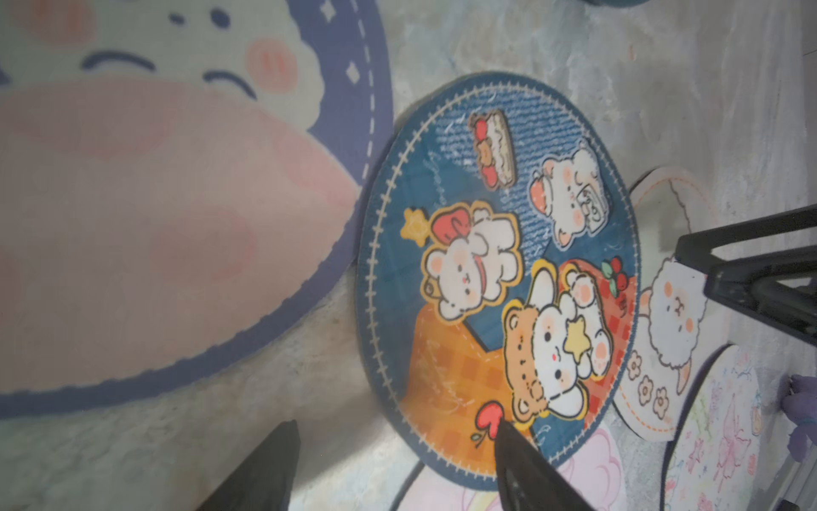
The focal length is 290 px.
<question>In this frame, does nudging the gripper right put more distance between it and the blue cartoon coaster at (x=498, y=267)?
1. Yes 2. No</question>
<answer>2. No</answer>
<question>where is the alpaca coaster at (x=682, y=325) relative to the blue cartoon coaster at (x=498, y=267) in camera left/right, up/down, forward/back terms?
1. left 16.0 centimeters; down 4.0 centimeters; forward 7.5 centimeters 2. left 16.0 centimeters; up 4.0 centimeters; forward 7.5 centimeters 3. right 16.0 centimeters; up 4.0 centimeters; forward 7.5 centimeters 4. right 16.0 centimeters; down 4.0 centimeters; forward 7.5 centimeters</question>
<answer>4. right 16.0 centimeters; down 4.0 centimeters; forward 7.5 centimeters</answer>
